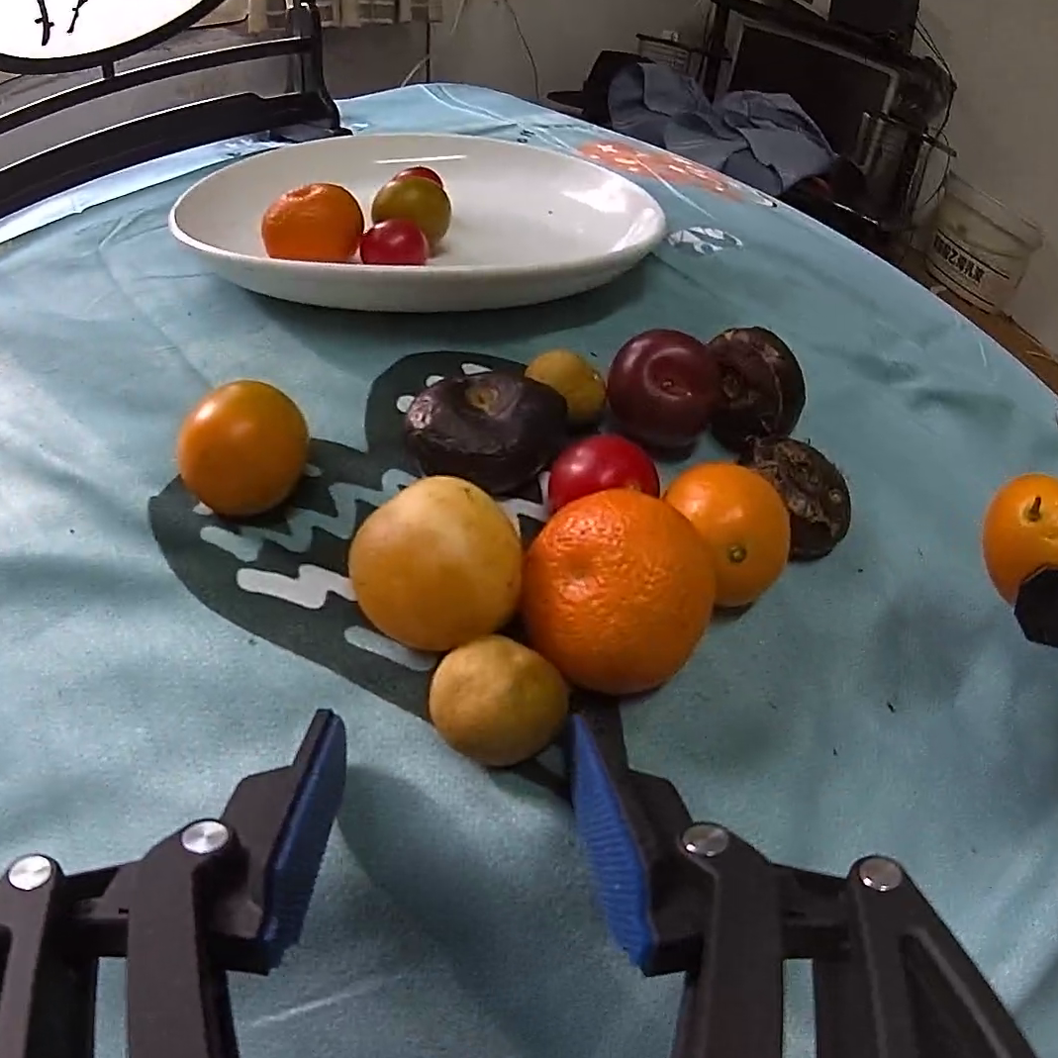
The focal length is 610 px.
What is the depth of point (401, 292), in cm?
20.5
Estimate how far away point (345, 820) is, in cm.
11.8
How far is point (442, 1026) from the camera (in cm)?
9.3
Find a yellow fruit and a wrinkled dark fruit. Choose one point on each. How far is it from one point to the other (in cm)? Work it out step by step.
Yellow fruit: pixel (500, 701), depth ≈ 11.5 cm
Wrinkled dark fruit: pixel (813, 486), depth ≈ 16.3 cm
Difference across the image ≈ 11.4 cm
Depth difference = 16.3 - 11.5 = 4.8 cm
Total distance = √(difference across the image² + depth difference²) = √(11.4² + 4.8²) = 12.4 cm
